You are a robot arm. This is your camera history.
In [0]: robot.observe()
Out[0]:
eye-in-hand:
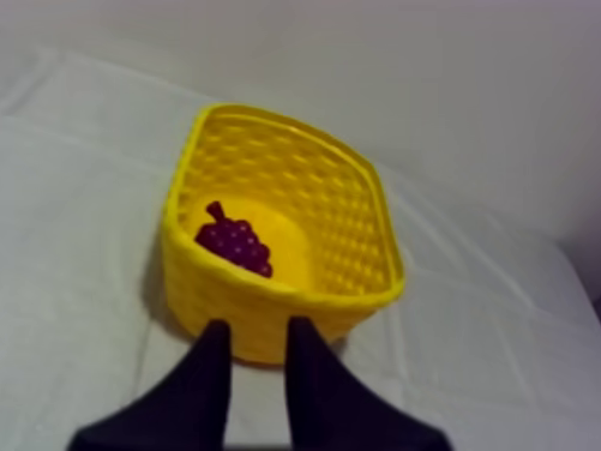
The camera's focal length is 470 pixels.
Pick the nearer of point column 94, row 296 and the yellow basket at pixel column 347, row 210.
point column 94, row 296
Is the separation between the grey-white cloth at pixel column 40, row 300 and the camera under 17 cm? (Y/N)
N
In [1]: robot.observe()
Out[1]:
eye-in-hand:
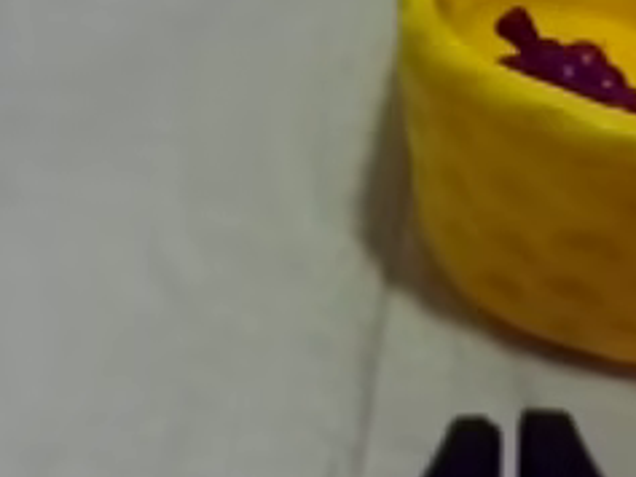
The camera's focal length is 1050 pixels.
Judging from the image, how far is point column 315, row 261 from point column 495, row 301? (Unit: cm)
6.3 cm
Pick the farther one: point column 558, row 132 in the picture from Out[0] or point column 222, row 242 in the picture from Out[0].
point column 558, row 132 in the picture from Out[0]
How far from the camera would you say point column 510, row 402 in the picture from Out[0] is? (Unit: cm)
43.1 cm
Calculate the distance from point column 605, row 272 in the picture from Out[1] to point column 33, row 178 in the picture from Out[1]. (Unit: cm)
19.7 cm
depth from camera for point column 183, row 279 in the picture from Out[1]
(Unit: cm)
33.3 cm
